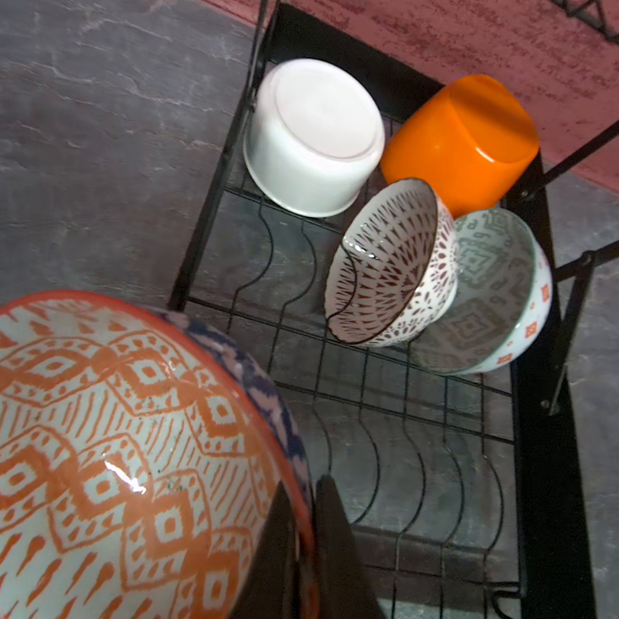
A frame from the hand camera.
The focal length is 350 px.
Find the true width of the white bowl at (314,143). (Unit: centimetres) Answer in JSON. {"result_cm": 9.6}
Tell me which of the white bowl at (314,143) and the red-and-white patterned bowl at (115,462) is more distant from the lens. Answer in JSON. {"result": "white bowl"}
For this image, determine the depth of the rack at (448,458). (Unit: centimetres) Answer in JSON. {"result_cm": 28.3}
